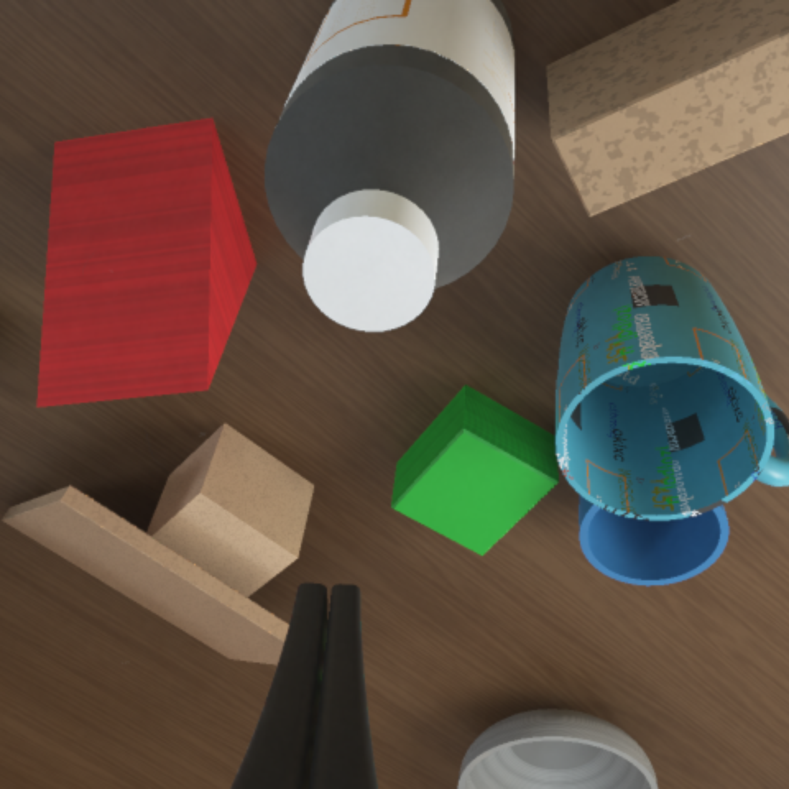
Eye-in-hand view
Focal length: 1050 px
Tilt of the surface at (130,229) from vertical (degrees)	36°
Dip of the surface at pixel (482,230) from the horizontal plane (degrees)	56°
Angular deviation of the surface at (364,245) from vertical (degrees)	90°
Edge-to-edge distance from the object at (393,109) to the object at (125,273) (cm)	4.5 cm
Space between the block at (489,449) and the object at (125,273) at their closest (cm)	9.8 cm
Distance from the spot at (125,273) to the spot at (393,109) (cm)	14.9 cm
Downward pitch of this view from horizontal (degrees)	52°
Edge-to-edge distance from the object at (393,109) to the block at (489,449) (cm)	10.6 cm
